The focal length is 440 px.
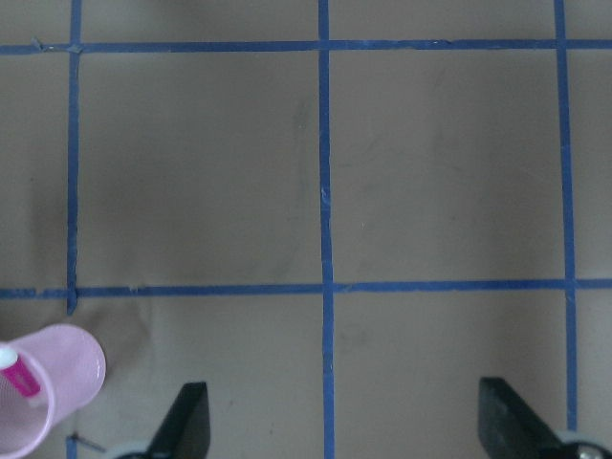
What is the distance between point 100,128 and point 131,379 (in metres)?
0.24

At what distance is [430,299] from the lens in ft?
1.42

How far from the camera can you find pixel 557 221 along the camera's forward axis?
43.7 centimetres

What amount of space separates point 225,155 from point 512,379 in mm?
354

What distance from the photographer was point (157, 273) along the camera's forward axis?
1.404ft

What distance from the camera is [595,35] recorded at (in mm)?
441

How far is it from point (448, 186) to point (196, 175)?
245mm

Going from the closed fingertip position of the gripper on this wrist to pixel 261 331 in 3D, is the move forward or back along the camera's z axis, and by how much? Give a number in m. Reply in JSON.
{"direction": "forward", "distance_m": 0.268}

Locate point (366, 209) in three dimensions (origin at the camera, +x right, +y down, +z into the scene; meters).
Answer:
(0.057, -0.019, 0.433)

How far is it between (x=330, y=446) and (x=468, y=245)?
0.23 metres

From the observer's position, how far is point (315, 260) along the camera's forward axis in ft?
1.41

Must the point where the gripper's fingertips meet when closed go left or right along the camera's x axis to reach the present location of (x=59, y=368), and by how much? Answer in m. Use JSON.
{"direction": "left", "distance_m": 0.205}

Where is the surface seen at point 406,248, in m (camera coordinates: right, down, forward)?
(0.096, 0.018, 0.433)

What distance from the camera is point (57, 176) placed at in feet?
1.41

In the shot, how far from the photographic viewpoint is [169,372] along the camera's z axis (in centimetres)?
42.6

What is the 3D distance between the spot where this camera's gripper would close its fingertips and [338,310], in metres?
0.27

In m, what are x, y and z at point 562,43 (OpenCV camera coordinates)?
(0.254, -0.185, 0.440)

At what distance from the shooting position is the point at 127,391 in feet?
1.39

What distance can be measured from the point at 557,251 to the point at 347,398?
250 mm

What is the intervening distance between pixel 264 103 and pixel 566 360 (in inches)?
15.28

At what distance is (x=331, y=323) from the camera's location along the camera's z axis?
0.43 m

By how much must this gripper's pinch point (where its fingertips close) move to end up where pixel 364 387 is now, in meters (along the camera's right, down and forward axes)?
(0.043, 0.095, 0.269)
